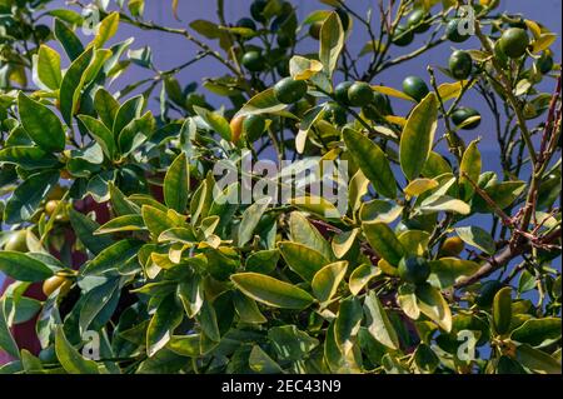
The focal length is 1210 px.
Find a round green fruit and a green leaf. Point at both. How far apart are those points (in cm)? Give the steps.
Round green fruit: at (414, 269), depth ≈ 90.6 cm
Green leaf: at (418, 136), depth ≈ 94.9 cm
Offset in the image plane ≈ 10.1 cm
Depth offset = 94.9 − 90.6 = 4.3 cm
Total distance = √(offset in the image plane² + depth offset²) = √(10.1² + 4.3²) = 11.0 cm
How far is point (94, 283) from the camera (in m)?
1.067
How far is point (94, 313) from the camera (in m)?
1.048
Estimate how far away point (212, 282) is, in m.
1.004
